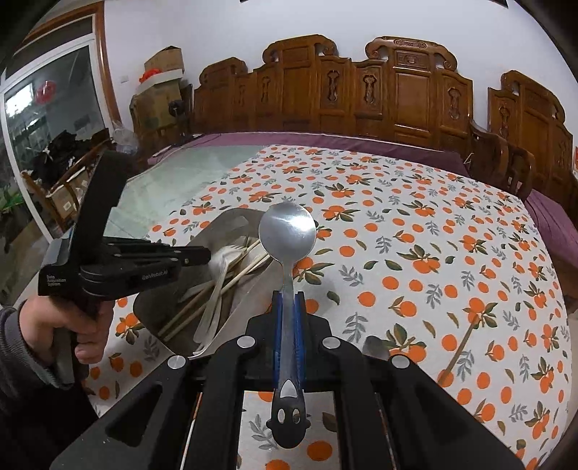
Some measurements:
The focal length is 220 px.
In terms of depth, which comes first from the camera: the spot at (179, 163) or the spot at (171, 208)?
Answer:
the spot at (171, 208)
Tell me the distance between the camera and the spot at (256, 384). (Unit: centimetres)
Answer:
about 6.5 cm
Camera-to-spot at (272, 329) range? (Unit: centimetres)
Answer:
about 8.8 cm
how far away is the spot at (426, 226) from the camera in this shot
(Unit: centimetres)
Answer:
about 32.2 cm
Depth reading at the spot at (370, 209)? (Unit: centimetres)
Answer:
about 37.4 cm
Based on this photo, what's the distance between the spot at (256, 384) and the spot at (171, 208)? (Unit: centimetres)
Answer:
about 51.3 cm
